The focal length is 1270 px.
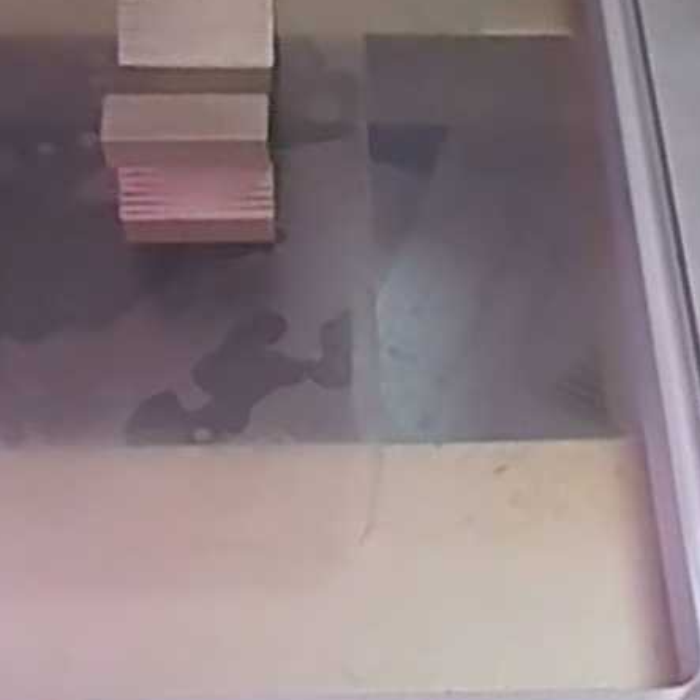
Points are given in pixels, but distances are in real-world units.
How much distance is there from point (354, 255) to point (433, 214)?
24.9 centimetres

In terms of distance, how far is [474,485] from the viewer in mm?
321

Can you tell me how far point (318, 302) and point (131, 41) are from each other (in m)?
0.077

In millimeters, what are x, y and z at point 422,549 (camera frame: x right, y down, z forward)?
(18, 48, 312)

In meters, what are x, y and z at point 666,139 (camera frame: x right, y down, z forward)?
(0.085, -0.056, 0.334)

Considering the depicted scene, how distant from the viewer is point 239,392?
0.974 ft

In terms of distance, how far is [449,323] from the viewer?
1.755 ft

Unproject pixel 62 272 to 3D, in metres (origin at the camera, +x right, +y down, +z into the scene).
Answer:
(-0.070, -0.019, 0.312)

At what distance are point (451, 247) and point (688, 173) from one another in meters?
0.228

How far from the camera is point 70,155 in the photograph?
33.0 centimetres

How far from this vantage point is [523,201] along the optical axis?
1.860 feet

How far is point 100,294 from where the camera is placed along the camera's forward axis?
12.15 inches

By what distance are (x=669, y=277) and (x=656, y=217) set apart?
0.060 feet

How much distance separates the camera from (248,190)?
12.03 inches

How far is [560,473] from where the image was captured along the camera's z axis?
0.322m

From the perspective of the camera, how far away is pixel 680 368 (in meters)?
0.301
